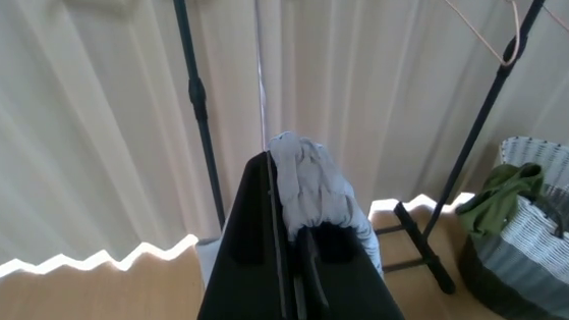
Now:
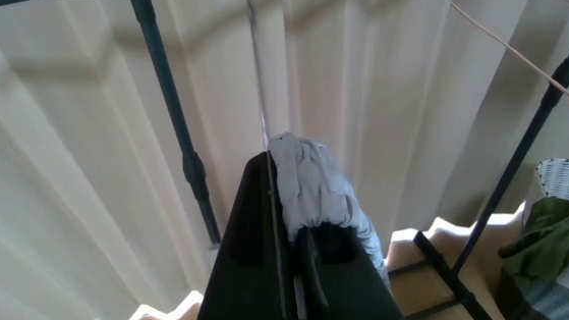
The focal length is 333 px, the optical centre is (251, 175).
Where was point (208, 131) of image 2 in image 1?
[212, 77]
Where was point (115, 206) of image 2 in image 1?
[129, 134]
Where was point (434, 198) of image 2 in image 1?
[412, 168]
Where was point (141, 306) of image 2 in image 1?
[142, 243]
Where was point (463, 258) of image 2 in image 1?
[432, 223]
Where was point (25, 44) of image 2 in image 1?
out of view
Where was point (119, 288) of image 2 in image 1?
[125, 221]
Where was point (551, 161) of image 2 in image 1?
[516, 139]
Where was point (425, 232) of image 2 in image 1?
[405, 204]
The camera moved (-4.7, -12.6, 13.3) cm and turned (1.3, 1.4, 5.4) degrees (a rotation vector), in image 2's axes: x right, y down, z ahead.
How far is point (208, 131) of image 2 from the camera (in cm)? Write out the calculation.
Match in image 1: (212, 77)
Lens distortion: small
With the camera's turn undone = (212, 77) rotated by (-1.3, -1.4, -5.4) degrees = (195, 89)
Parallax in y = 89 - 131 = -42 px
Pixels from centre = 89 - 175 = -86 px
Depth = (focal length * move down - pixels from centre * move ahead) / parallax = (333 * (-12.6) - (-86) * 13.3) / (-42) = (-4195.8 - (-1143.8)) / (-42) = -3052 / (-42) = 72.7 cm
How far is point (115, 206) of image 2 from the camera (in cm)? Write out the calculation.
Match in image 1: (129, 134)
Lens distortion: small
With the camera's turn undone = (129, 134) rotated by (-1.3, -1.4, -5.4) degrees = (117, 153)
Parallax in y = 153 - 206 = -53 px
Pixels from centre = 153 - 175 = -22 px
Depth = (focal length * move down - pixels from centre * move ahead) / parallax = (333 * (-12.6) - (-22) * 13.3) / (-53) = (-4195.8 - (-292.6)) / (-53) = -3903.2 / (-53) = 73.6 cm
